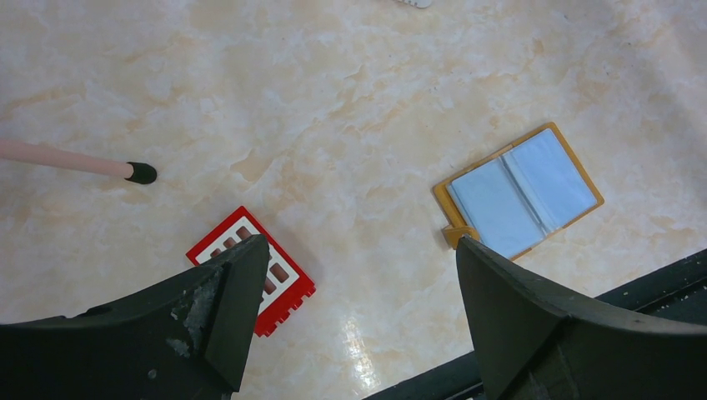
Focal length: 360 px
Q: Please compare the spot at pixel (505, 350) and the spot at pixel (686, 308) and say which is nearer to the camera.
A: spot at pixel (505, 350)
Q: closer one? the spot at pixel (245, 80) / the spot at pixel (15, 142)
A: spot at pixel (15, 142)
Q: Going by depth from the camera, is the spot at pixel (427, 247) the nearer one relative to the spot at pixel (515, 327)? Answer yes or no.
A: no
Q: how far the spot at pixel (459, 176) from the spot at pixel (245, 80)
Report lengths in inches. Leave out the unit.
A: 9.6
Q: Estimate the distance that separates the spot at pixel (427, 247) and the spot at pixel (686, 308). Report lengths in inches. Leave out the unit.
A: 11.1
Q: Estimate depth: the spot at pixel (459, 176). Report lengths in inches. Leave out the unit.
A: 14.7
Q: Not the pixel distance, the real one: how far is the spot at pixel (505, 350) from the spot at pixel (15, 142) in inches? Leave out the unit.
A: 12.1
